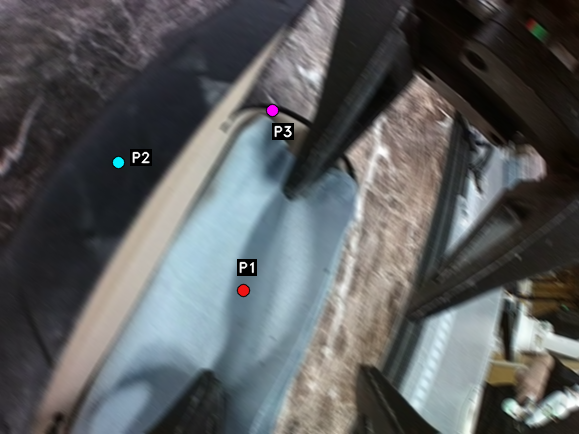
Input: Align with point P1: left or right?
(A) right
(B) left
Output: B
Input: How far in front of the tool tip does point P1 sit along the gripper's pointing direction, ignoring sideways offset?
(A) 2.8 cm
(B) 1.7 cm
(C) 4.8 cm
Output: A
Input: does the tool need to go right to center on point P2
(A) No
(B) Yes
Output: A
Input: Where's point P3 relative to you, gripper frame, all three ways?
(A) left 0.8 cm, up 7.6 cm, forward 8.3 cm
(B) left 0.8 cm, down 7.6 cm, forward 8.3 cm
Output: A
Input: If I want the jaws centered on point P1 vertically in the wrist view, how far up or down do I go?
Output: up 1.8 cm
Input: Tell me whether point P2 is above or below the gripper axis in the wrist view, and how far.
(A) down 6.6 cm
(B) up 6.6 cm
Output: B
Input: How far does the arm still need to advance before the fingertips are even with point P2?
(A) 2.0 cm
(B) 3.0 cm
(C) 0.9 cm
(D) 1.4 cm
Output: B
